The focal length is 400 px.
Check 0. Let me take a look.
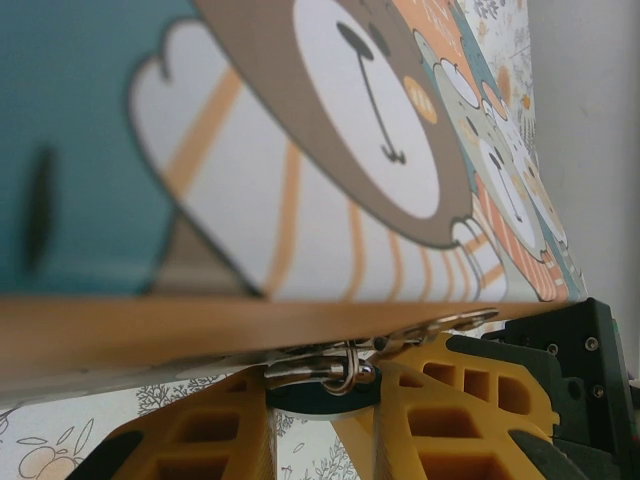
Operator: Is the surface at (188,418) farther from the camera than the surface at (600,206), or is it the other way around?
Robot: The surface at (600,206)
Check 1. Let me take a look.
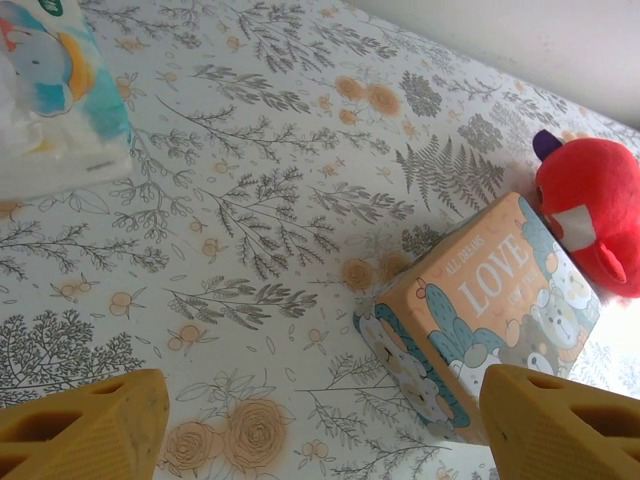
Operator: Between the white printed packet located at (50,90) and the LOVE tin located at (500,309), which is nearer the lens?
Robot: The white printed packet
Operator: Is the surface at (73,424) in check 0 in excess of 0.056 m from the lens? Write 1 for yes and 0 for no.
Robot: 1
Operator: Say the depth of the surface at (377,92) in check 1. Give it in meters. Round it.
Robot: 0.42 m
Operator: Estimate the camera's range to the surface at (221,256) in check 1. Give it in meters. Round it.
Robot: 0.29 m
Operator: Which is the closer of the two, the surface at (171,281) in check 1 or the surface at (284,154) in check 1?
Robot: The surface at (171,281) in check 1
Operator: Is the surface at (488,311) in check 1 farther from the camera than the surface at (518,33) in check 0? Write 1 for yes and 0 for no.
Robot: 0
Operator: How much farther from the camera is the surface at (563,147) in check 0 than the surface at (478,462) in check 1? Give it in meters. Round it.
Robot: 0.29 m
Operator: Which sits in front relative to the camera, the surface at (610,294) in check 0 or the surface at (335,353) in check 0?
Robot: The surface at (335,353) in check 0
